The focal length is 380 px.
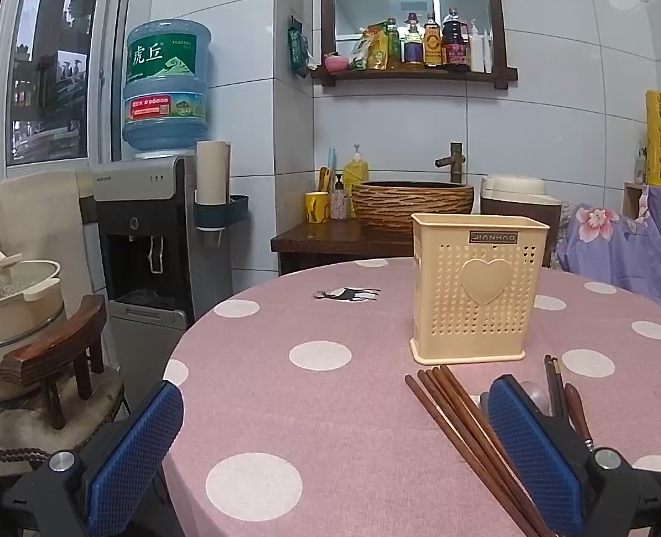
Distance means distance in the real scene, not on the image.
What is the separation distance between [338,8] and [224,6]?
1.708 ft

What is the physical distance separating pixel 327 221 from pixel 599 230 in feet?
2.947

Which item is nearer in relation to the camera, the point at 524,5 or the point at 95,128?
the point at 95,128

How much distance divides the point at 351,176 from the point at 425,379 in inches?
43.40

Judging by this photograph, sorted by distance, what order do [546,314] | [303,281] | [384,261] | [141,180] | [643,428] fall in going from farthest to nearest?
[141,180] > [384,261] > [303,281] > [546,314] > [643,428]

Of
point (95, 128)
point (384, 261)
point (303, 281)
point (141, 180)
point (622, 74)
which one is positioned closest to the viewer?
point (303, 281)

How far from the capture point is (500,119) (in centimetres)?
125.0

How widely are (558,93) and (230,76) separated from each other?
1.191 metres

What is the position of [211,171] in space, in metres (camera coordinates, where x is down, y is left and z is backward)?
(-0.247, 0.304, -0.914)

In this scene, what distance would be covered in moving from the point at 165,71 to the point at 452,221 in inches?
34.41

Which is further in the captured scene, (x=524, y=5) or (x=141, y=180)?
(x=524, y=5)

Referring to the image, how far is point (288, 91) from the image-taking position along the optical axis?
1.148 meters

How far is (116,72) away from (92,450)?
1301mm

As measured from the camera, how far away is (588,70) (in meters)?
1.090

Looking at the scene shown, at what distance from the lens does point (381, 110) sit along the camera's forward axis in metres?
1.351

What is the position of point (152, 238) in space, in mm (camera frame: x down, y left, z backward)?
(-83, 484, -956)

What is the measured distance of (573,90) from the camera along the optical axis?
113.4 cm

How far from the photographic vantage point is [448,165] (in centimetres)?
123.2

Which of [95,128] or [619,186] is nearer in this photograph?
[95,128]

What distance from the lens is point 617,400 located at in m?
0.287

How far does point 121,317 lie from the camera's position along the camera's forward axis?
1026 mm

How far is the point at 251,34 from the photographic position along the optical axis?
0.995 meters

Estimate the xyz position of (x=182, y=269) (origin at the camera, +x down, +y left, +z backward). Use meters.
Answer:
(0.002, 0.394, -0.962)
